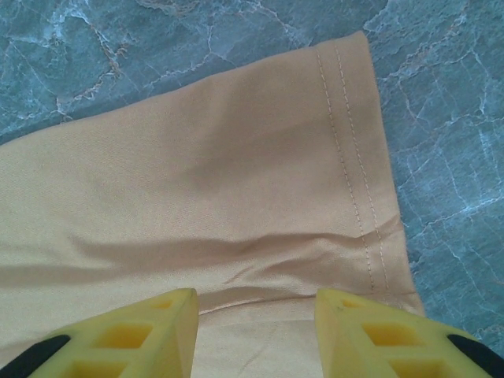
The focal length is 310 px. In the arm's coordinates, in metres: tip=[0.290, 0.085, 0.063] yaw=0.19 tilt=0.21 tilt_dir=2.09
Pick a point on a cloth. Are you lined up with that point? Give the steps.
Cloth: pixel (239, 185)
Going straight down, the gripper lands at: (263, 239)
Gap right in the picture ≈ -0.011 m
Gap up in the picture ≈ 0.024 m
Picture right, in the arm's axes = (cos(yaw), sin(yaw)) = (cos(0.19), sin(0.19)) = (0.982, 0.189)
Picture up, in the arm's axes = (-sin(yaw), cos(yaw)) = (-0.189, 0.982)
Move = gap right · picture right + gap up · picture up = -0.011 · (0.982, 0.189) + 0.024 · (-0.189, 0.982) = (-0.015, 0.021) m
Goal = tip + move = (0.290, 0.085) + (-0.015, 0.021) = (0.275, 0.106) m
Length of the move = √((-0.015)² + 0.021²) = 0.026 m
Lined up (within 0.02 m)? 0.026 ≥ 0.02, so no
